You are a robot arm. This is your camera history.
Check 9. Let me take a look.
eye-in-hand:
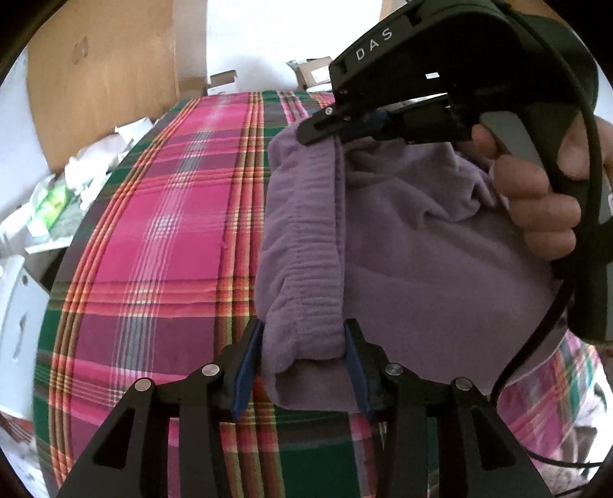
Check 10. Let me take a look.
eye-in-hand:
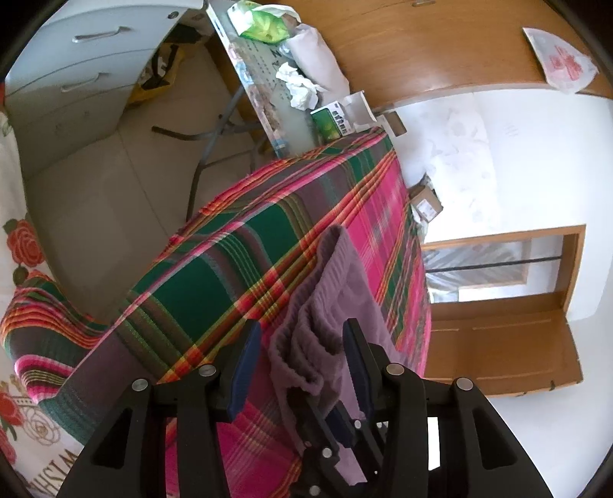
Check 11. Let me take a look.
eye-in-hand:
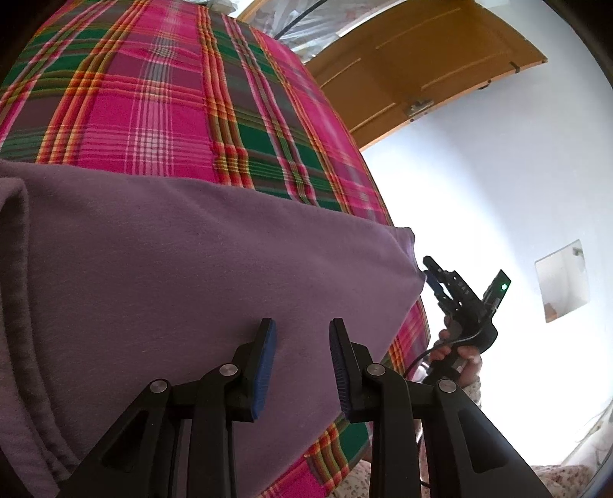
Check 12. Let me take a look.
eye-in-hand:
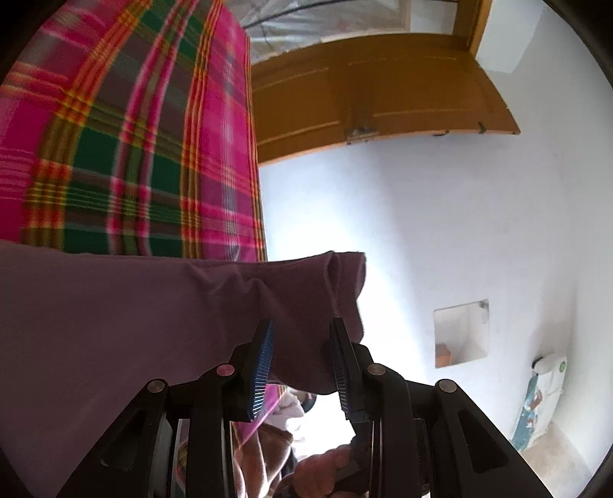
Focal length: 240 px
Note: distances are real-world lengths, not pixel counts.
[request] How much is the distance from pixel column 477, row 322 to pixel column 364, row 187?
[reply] 122.1 cm.
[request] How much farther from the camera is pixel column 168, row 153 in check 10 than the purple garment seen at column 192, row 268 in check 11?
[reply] 61.7 cm.
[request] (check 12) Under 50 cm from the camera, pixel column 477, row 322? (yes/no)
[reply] No.
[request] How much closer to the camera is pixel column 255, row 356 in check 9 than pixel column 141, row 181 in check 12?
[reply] 3.5 cm.
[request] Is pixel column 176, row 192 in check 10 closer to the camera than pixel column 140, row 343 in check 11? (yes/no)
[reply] No.
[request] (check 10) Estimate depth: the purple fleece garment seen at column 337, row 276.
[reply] 19.1 cm.
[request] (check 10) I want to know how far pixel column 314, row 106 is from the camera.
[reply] 44.9 cm.
